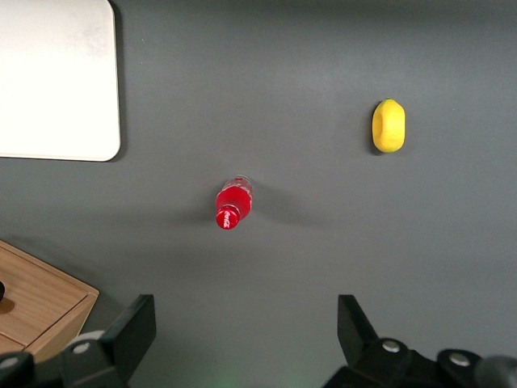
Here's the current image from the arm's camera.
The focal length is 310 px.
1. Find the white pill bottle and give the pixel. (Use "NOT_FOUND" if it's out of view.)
NOT_FOUND
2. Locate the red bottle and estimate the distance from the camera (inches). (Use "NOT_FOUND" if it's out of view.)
column 233, row 202, 16 inches
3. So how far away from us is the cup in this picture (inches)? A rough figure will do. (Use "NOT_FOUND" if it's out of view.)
NOT_FOUND
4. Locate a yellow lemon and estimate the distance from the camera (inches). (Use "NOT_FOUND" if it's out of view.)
column 388, row 125, 19 inches
